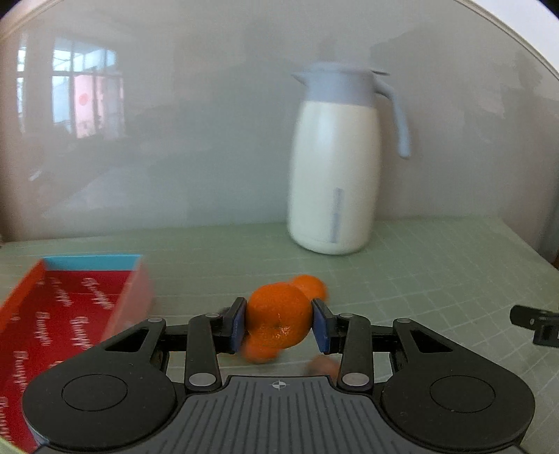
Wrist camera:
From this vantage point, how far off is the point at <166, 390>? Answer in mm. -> About 53 mm.
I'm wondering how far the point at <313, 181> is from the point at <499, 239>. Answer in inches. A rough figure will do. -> About 18 in.
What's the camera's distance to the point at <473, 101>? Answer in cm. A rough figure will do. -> About 40 cm.
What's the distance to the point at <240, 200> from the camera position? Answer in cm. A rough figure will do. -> About 46 cm.
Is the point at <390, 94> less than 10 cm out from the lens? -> No.
